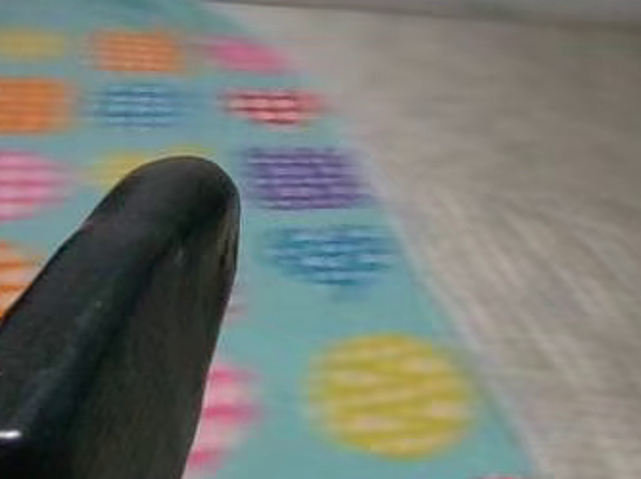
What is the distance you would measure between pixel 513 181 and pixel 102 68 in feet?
1.721

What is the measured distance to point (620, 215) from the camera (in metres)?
0.893

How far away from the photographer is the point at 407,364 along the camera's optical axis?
647mm

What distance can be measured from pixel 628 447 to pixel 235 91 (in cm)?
64.6

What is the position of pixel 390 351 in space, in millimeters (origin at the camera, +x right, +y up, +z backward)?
(59, -92, -658)

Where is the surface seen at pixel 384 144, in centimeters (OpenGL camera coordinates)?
(8.0, 11.7, -96.0)

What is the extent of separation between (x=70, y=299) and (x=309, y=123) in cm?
91.5

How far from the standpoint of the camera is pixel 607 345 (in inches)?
27.41

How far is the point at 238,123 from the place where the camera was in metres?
0.946

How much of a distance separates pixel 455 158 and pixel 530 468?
18.43 inches

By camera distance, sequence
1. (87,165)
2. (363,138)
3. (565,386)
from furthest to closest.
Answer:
(363,138), (87,165), (565,386)

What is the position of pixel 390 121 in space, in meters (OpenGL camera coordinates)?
(0.092, 0.154, -1.015)

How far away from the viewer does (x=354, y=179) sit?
0.880 meters

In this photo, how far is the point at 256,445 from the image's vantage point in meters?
0.570

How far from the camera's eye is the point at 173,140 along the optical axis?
890 mm

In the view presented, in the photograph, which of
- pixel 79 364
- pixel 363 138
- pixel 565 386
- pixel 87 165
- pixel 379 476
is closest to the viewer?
pixel 79 364

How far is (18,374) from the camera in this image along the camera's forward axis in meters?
0.065

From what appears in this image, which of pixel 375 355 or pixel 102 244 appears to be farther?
pixel 375 355

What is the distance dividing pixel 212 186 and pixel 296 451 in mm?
497

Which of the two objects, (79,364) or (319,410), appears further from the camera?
(319,410)

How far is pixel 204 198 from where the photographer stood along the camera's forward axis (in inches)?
3.63

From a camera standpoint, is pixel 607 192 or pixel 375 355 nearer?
pixel 375 355

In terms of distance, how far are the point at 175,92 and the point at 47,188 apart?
0.248 metres
